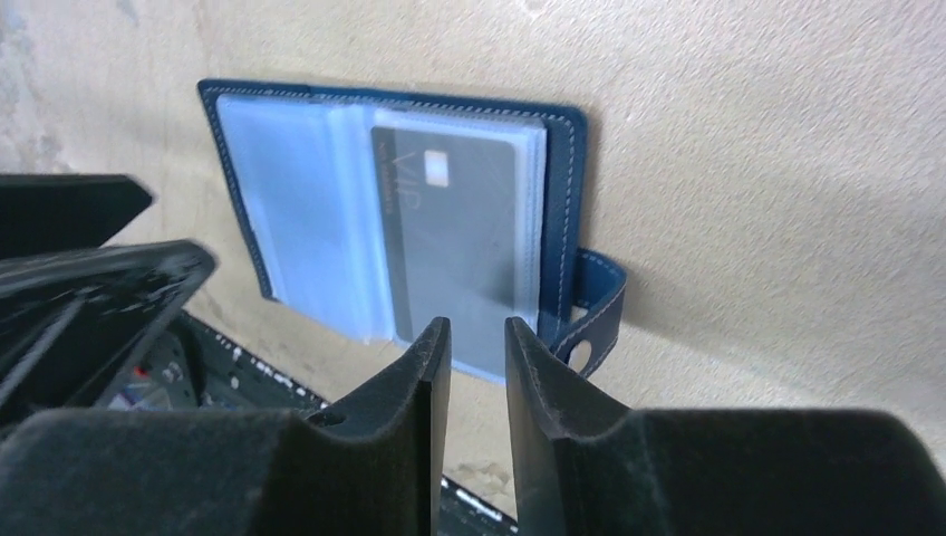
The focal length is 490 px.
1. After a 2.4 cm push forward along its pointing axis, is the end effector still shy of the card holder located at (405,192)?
yep
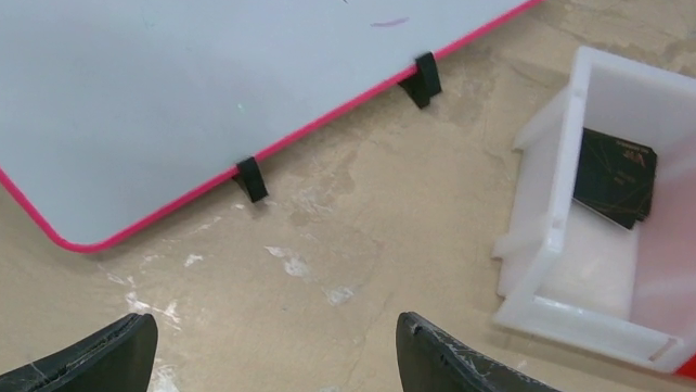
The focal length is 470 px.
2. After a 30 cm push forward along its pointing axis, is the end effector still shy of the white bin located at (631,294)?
nope
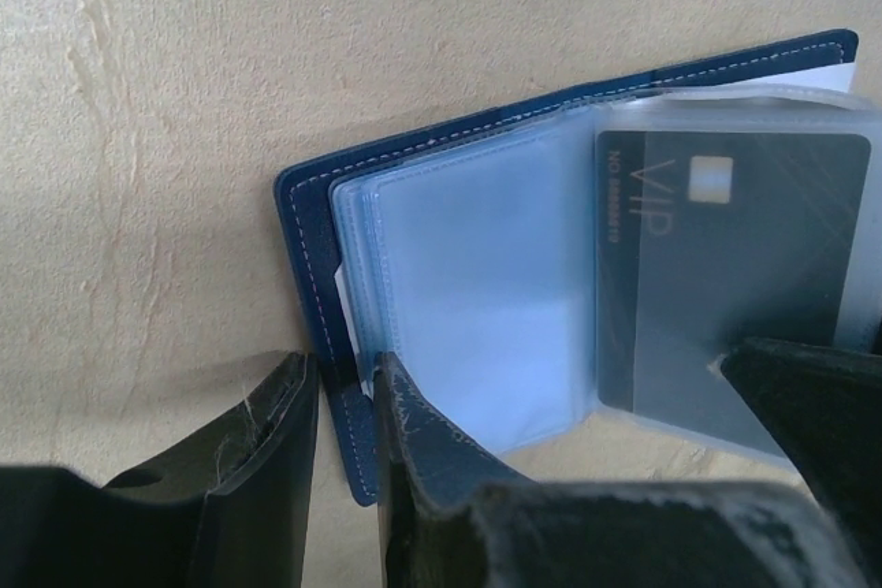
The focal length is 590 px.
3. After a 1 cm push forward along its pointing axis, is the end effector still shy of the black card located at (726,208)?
yep
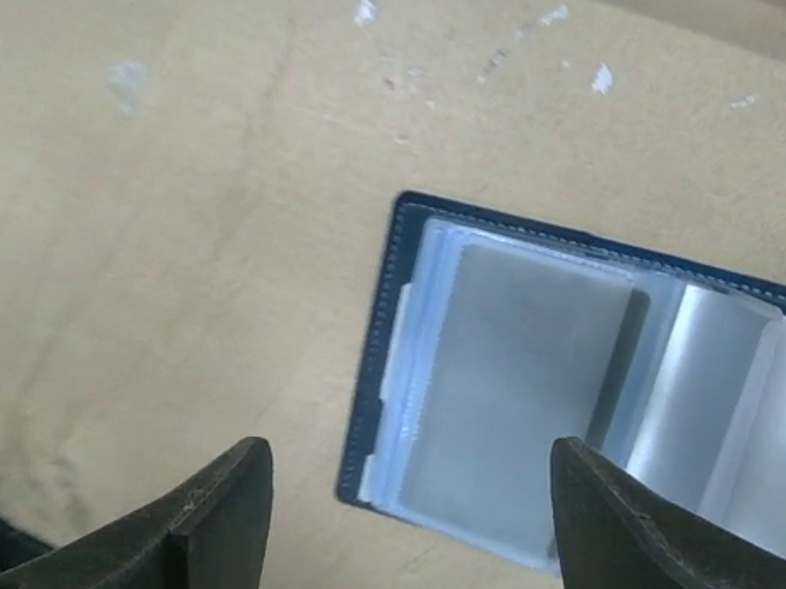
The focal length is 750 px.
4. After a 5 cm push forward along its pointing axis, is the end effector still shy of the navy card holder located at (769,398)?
nope
